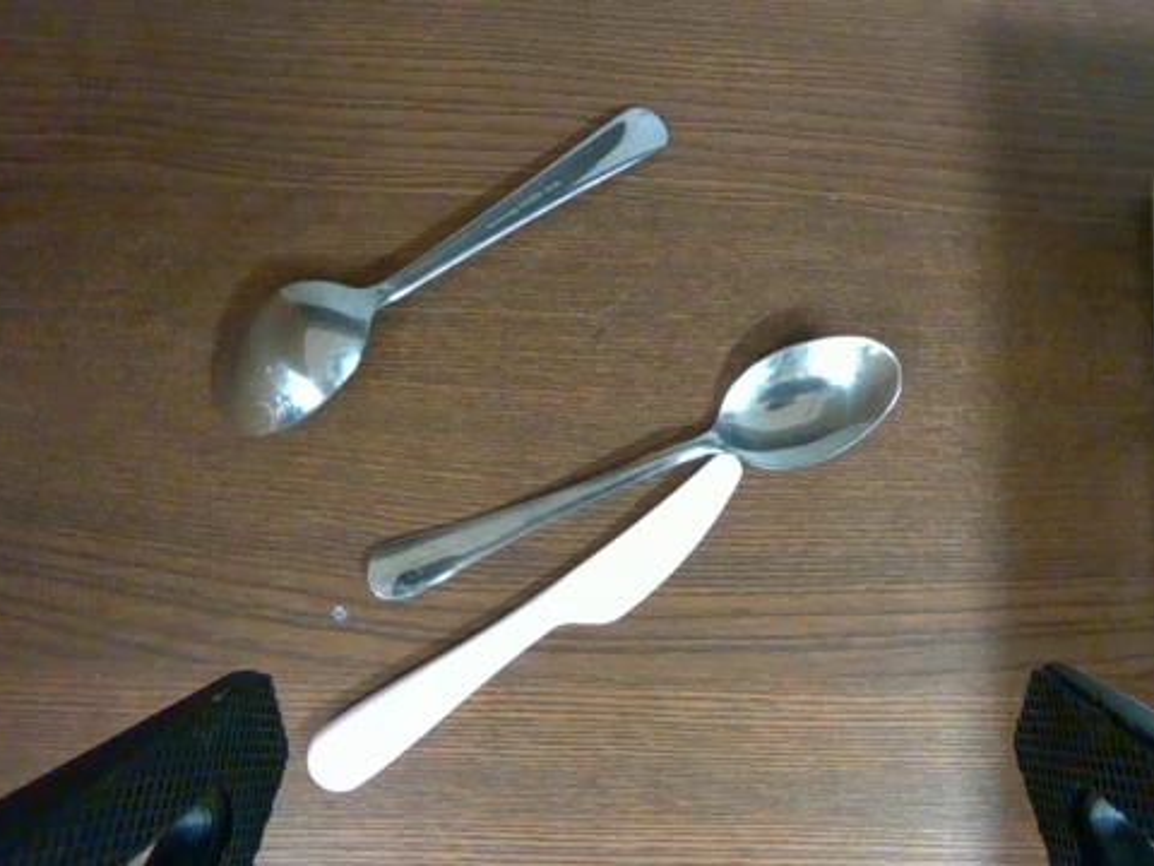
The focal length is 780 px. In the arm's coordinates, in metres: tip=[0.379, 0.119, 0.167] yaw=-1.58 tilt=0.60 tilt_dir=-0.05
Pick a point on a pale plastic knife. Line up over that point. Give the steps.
Pale plastic knife: pixel (592, 597)
Going straight down, the gripper lands at: (638, 603)
Offset right in the image ~ -0.015 m
Offset up in the image ~ 0.002 m
Image right, in the arm's axes = (cos(yaw), sin(yaw)) = (cos(-1.58), sin(-1.58)) = (-0.009, -1.000)
Image up, in the arm's axes = (-sin(yaw), cos(yaw)) = (1.000, -0.009)
Move = offset right * image right + offset up * image up = -0.015 * (-0.009, -1.000) + 0.002 * (1.000, -0.009) = (0.002, 0.015) m
New position = tip + move = (0.379, 0.119) + (0.002, 0.015) = (0.381, 0.134) m
Length of the move = sqrt(0.002**2 + 0.015**2) = 0.015 m
Lined up before the move (within 0.02 m)? 0.015 < 0.02, so yes
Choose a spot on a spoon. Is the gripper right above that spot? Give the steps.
Spoon: pixel (816, 393)
Going straight down, the gripper lands at: (638, 603)
Offset right in the image ~ 0.062 m
Offset up in the image ~ 0.075 m
Image right, in the arm's axes = (cos(yaw), sin(yaw)) = (cos(-1.58), sin(-1.58)) = (-0.009, -1.000)
Image up, in the arm's axes = (-sin(yaw), cos(yaw)) = (1.000, -0.009)
Move = offset right * image right + offset up * image up = 0.062 * (-0.009, -1.000) + 0.075 * (1.000, -0.009) = (0.074, -0.063) m
New position = tip + move = (0.379, 0.119) + (0.074, -0.063) = (0.453, 0.056) m
Length of the move = sqrt(0.074**2 + (-0.063)**2) = 0.097 m
Lined up (within 0.02 m)? 0.097 >= 0.02, so no
